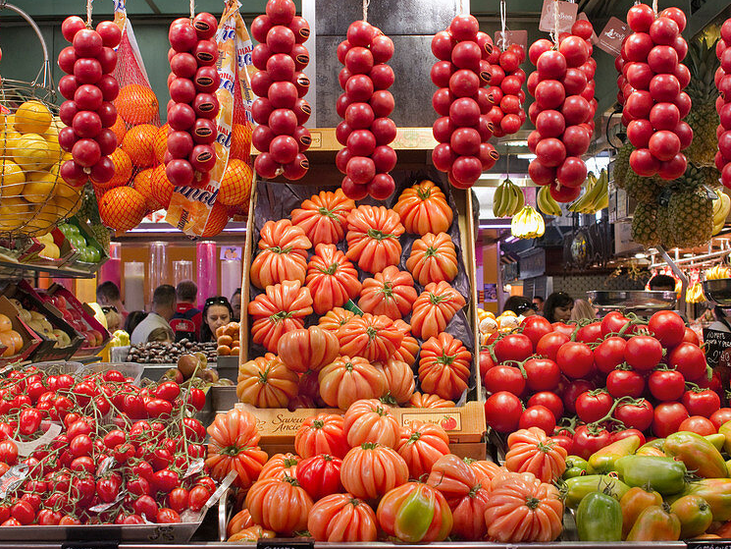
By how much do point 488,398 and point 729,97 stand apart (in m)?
1.32

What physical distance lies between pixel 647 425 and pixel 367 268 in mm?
1164

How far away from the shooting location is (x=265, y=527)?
1.87 m

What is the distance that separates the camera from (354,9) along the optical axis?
134 inches

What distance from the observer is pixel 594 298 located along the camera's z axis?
13.2ft

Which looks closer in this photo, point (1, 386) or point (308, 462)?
point (308, 462)

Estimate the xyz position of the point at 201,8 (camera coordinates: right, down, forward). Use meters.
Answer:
(-1.70, -2.77, 7.52)

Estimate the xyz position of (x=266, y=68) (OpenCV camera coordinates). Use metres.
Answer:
(-0.32, -0.67, 2.34)

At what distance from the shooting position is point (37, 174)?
9.53 feet

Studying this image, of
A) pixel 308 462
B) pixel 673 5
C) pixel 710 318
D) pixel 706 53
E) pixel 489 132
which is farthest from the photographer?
pixel 673 5

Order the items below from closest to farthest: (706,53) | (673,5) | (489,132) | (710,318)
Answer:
(489,132), (706,53), (710,318), (673,5)

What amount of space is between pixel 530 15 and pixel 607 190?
9.87 feet

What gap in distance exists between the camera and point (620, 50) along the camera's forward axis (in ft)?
9.01

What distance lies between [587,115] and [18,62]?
6788mm

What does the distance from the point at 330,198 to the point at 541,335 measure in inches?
40.5

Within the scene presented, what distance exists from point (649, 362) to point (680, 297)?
642cm

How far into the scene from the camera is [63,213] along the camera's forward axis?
3023 mm

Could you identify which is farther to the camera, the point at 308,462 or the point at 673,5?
the point at 673,5

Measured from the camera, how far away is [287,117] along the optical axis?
2295 mm

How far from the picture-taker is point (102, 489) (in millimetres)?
1901

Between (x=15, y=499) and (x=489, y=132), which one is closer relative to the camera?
(x=15, y=499)

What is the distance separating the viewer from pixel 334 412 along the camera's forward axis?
2.42 m

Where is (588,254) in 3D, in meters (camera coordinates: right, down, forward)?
(3.21, -0.28, 10.08)
